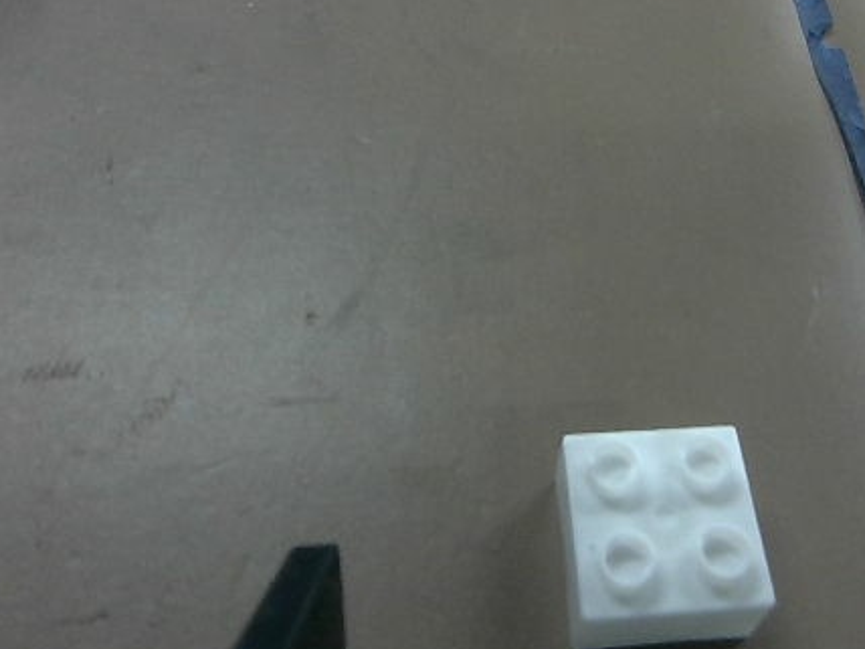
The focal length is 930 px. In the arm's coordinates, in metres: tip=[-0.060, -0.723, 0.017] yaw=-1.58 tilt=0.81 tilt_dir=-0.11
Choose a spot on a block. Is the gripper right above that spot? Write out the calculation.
Block: pixel (667, 540)
Spot straight below the gripper: (624, 571)
Gap right in the picture ≈ 0.005 m
Gap up in the picture ≈ 0.001 m
Picture right, in the arm's axes = (cos(yaw), sin(yaw)) = (cos(-1.58), sin(-1.58)) = (-0.009, -1.000)
Picture up, in the arm's axes = (-sin(yaw), cos(yaw)) = (1.000, -0.009)
Move = gap right × picture right + gap up × picture up = 0.005 × (-0.009, -1.000) + 0.001 × (1.000, -0.009) = (0.001, -0.005) m
Goal = tip + move = (-0.060, -0.723) + (0.001, -0.005) = (-0.059, -0.728) m
Distance to move = √(0.001² + (-0.005)²) = 0.005 m
Lined up (within 0.02 m)? 0.005 < 0.02, so yes
